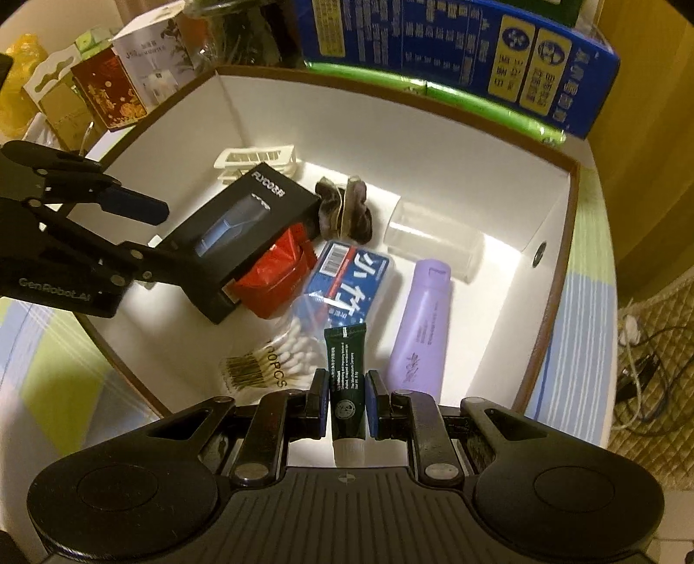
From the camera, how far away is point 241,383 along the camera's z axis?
0.198 metres

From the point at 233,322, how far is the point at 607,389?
32.8cm

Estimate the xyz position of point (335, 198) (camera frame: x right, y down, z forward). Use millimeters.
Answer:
(-8, -81, 246)

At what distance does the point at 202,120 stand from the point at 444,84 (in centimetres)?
23.7

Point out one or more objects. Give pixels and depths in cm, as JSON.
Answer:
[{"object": "small dark green tube", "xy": [346, 378], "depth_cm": 13.5}]

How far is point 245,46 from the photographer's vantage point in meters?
0.250

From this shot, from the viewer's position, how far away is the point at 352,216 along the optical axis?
23.8 cm

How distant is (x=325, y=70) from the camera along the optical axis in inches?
10.29

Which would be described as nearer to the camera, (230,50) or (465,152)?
(465,152)

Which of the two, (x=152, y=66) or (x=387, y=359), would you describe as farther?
(x=152, y=66)

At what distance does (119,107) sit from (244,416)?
0.561m

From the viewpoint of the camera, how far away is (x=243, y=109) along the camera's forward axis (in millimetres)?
287

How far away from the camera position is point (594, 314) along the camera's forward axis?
23.4 centimetres

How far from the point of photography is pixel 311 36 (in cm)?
23.2

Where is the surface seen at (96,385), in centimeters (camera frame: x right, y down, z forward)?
(-24.3, 8.3, 24.0)

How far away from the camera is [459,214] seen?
267mm

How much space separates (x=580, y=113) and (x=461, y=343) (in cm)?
21.3
